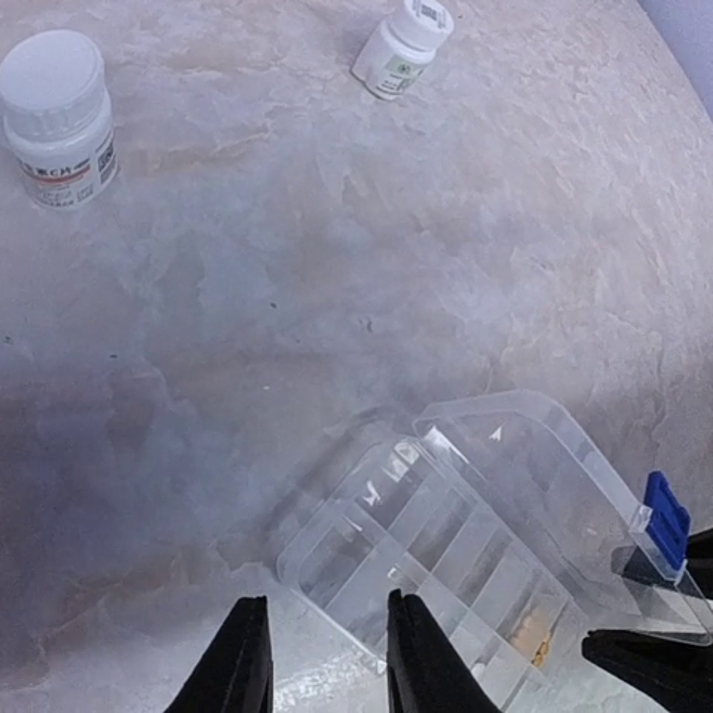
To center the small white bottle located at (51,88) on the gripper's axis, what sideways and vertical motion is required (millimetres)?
left by 70 / up by 100
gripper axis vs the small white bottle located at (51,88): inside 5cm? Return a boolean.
false
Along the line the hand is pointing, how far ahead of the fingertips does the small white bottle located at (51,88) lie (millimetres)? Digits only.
66
